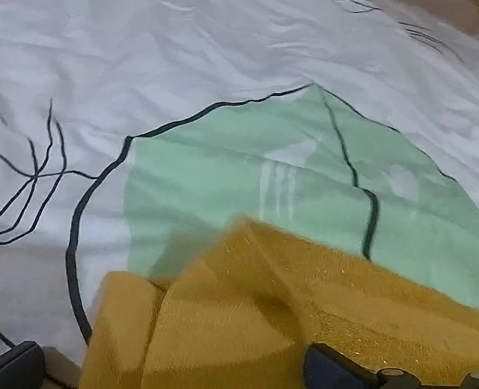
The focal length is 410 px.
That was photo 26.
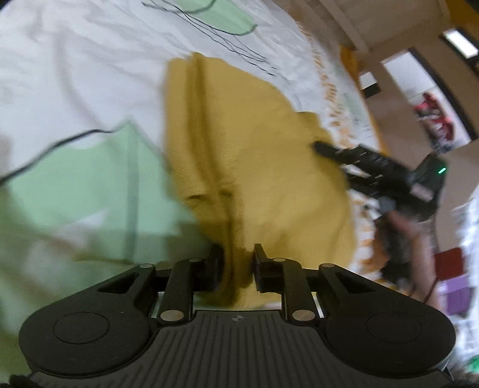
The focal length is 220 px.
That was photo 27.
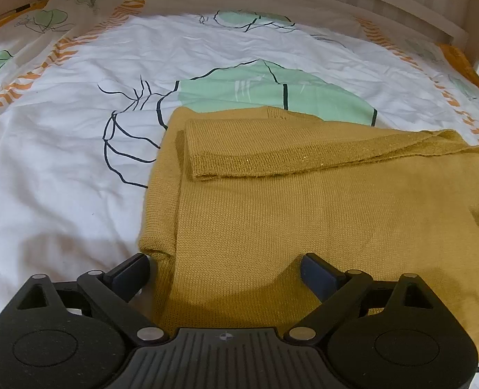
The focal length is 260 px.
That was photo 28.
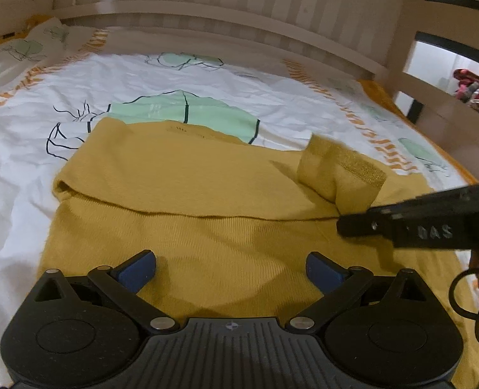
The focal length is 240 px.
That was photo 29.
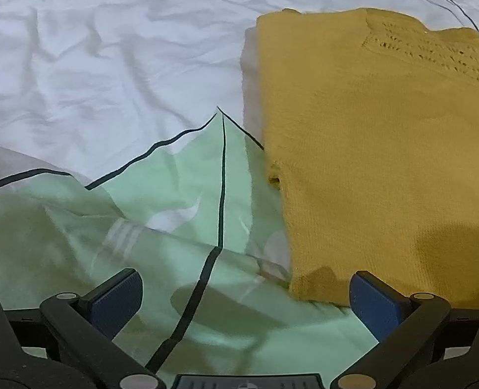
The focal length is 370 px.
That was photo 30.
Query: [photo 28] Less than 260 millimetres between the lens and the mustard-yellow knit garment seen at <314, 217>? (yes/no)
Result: Yes
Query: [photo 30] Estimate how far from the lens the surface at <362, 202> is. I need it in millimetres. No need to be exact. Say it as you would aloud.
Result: One hundred eighty millimetres
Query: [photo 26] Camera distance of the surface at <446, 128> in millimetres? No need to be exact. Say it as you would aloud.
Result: Two hundred ninety-four millimetres
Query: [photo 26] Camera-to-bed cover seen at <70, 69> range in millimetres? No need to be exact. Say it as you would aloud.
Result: Two hundred fifty-four millimetres
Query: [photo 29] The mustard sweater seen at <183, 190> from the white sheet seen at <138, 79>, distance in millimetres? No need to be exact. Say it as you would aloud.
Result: Three hundred eighty-six millimetres
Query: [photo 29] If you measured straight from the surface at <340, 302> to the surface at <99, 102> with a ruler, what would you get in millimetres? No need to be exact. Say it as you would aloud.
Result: Four hundred twelve millimetres
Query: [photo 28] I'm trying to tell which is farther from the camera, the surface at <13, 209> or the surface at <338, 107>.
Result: The surface at <338, 107>
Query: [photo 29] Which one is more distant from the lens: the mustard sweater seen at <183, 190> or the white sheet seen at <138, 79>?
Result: The white sheet
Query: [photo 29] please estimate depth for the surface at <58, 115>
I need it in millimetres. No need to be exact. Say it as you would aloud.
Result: Two hundred sixty-four millimetres
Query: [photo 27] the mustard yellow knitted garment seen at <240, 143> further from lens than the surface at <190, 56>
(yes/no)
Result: No
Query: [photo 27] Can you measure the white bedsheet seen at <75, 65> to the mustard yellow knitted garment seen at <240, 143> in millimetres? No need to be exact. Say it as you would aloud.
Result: One hundred thirty-four millimetres
